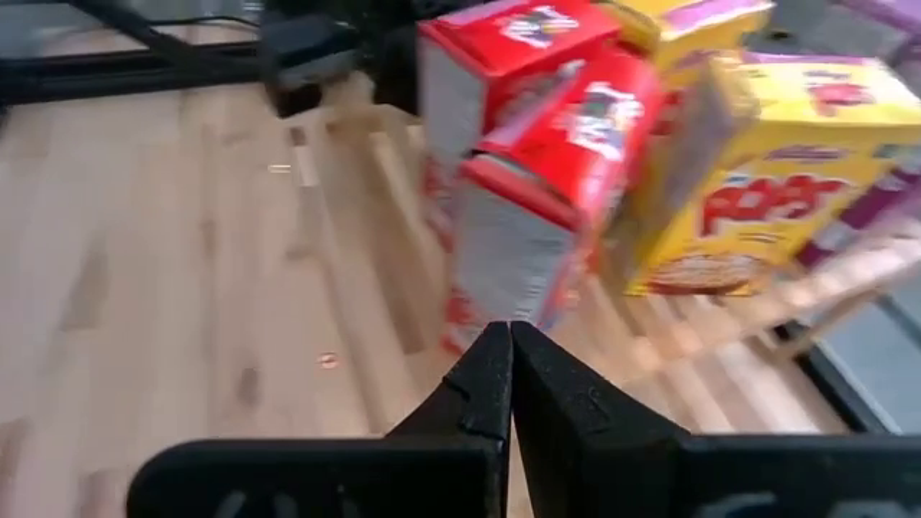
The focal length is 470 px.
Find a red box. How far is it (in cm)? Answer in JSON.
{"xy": [544, 179], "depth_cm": 12.7}
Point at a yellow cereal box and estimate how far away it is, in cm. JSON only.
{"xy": [800, 123], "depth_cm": 16.3}
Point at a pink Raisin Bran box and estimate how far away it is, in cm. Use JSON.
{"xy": [500, 48], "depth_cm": 16.1}
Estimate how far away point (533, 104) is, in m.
0.15
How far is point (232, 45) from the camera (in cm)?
66.3
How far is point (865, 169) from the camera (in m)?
0.19
